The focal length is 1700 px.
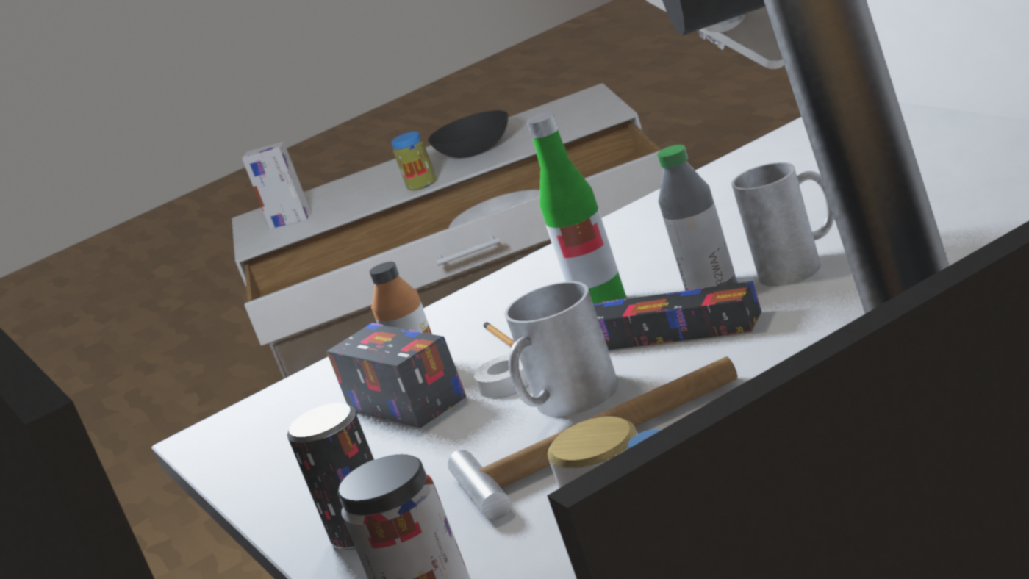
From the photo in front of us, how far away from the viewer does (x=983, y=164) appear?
1921mm

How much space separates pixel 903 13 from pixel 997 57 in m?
0.158

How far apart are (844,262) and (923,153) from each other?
0.938 feet

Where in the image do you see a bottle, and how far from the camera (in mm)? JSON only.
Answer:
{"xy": [573, 216], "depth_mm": 1815}

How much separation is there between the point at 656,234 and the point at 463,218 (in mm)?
1444

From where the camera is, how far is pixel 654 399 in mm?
1592

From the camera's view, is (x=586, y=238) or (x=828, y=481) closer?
(x=828, y=481)

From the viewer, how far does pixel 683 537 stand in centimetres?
81.2

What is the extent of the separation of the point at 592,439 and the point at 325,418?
293mm

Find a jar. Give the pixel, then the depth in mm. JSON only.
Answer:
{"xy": [399, 522], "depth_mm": 1338}

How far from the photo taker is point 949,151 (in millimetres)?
1989

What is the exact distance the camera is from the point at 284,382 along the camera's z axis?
198.6cm

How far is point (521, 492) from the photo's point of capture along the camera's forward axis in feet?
5.096

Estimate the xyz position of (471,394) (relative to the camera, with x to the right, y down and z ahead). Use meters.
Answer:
(-0.045, 0.111, 1.786)

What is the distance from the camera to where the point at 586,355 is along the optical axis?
1651 mm

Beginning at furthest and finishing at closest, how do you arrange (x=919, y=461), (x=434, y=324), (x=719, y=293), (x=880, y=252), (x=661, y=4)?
(x=434, y=324) > (x=719, y=293) > (x=661, y=4) > (x=880, y=252) > (x=919, y=461)

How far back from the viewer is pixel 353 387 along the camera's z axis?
1.815 metres

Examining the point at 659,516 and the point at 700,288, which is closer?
the point at 659,516

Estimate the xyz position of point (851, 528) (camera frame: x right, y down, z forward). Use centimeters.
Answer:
(17.1, 12.1, 86.1)
